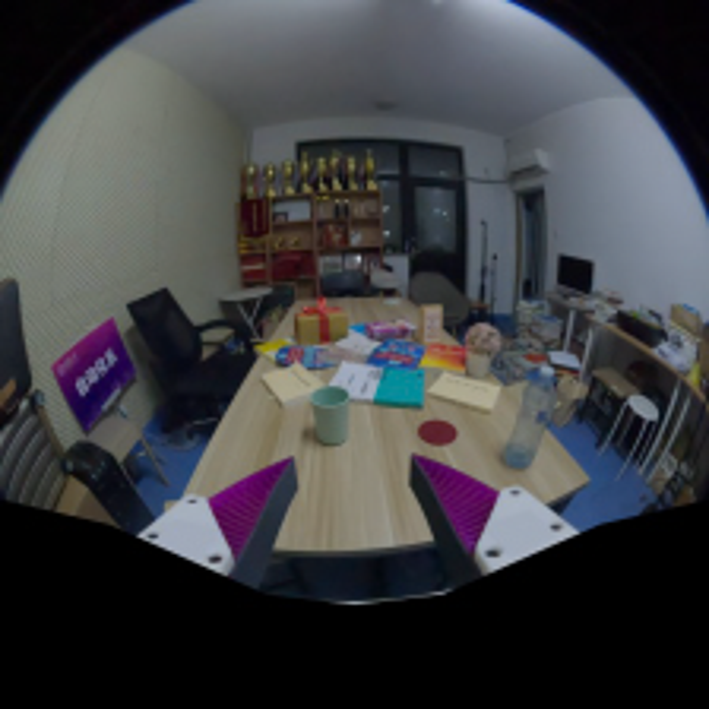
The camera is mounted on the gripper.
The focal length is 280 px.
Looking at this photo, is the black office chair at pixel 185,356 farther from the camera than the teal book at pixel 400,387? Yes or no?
Yes
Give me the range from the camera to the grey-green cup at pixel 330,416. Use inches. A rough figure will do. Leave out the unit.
21
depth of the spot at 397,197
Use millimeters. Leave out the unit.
3427
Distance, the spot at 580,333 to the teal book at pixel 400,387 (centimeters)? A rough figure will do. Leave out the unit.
287
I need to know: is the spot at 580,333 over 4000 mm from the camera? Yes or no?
No
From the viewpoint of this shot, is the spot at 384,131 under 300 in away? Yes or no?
Yes
